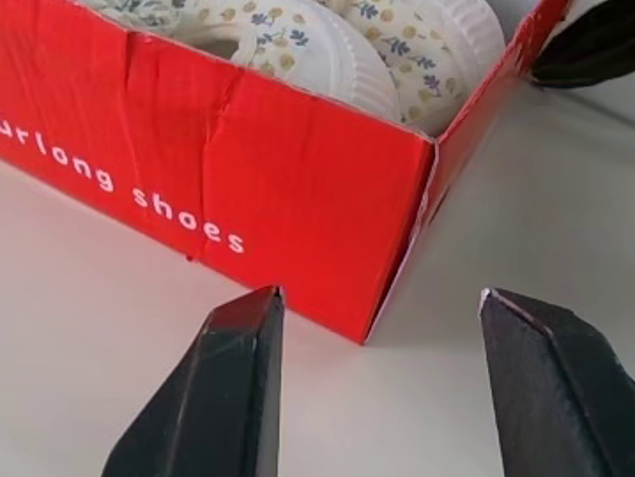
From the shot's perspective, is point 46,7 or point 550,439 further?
point 46,7

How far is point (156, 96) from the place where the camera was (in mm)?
194

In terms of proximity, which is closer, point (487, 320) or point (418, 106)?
point (487, 320)

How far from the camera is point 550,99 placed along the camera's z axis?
330mm

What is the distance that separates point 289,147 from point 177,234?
6.4 cm

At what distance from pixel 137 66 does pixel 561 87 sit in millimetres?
215

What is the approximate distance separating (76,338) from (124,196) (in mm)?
51

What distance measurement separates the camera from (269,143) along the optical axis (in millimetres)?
187

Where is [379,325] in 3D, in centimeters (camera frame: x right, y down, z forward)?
(2.0, 2.8, 22.5)

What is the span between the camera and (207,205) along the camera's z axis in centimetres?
21.5

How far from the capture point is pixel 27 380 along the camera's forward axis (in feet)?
0.638

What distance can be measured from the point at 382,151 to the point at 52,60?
10.3 centimetres

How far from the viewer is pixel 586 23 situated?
301mm

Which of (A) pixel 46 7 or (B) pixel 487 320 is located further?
(A) pixel 46 7

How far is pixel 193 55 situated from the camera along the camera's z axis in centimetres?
18.0

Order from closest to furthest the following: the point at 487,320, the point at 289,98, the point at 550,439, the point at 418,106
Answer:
the point at 550,439 < the point at 487,320 < the point at 289,98 < the point at 418,106

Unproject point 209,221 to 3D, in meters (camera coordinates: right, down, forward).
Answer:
(-0.034, -0.005, 0.219)

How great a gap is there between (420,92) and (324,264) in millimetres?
85

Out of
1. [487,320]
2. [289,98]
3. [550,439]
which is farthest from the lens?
[289,98]

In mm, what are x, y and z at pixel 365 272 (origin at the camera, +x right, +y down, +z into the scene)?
(14, 10, 200)

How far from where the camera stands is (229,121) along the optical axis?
187 millimetres

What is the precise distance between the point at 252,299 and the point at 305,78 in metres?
0.141

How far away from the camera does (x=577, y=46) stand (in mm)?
305
